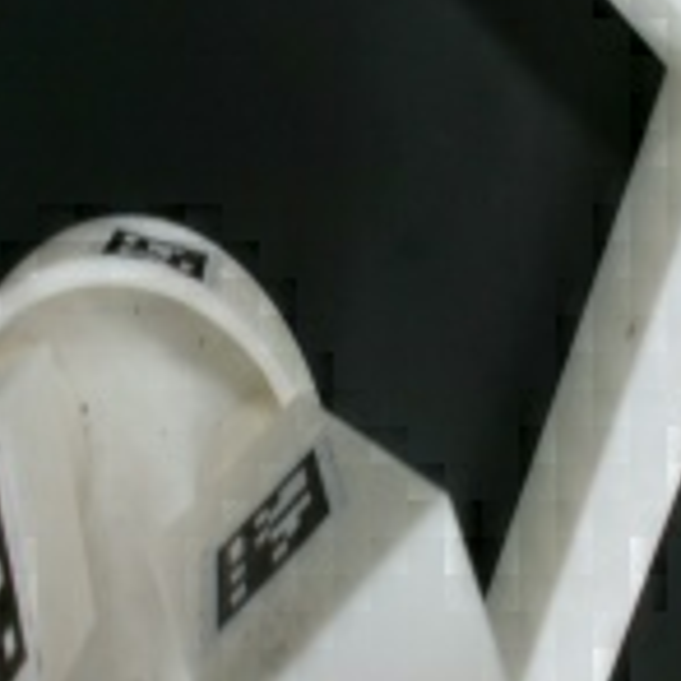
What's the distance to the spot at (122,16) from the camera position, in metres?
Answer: Maybe 0.174 metres.
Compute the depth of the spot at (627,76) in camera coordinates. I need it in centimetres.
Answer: Close to 18.6 centimetres.
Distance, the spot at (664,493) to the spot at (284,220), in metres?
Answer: That's roughly 0.100 metres.
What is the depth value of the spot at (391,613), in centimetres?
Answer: Estimated at 9.5 centimetres.
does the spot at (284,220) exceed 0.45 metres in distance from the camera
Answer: Nope
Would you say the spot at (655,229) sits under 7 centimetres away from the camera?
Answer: Nope
